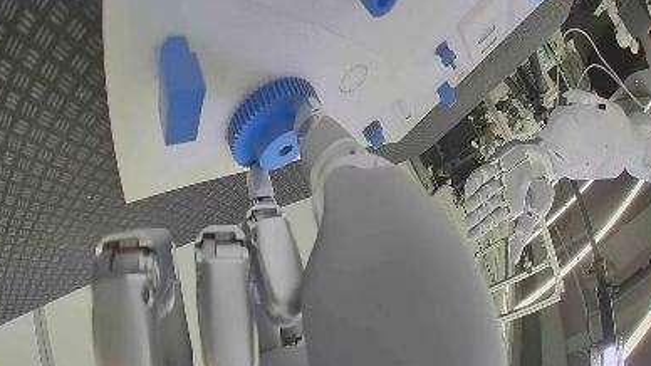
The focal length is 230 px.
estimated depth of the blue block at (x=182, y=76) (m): 0.06
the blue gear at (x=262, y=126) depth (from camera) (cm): 12
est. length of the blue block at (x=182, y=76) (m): 0.03
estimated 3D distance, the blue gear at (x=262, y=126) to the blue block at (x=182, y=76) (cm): 6
